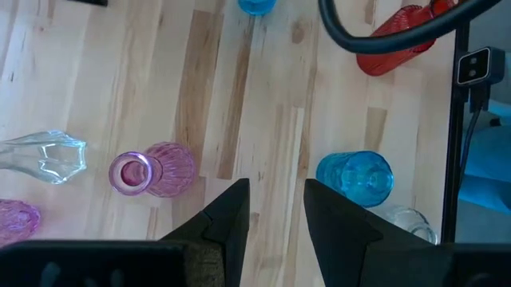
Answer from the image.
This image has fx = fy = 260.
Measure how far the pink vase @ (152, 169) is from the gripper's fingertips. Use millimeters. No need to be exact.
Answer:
131
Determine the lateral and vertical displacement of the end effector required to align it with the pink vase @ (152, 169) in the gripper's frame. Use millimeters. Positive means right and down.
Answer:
(-93, 31)
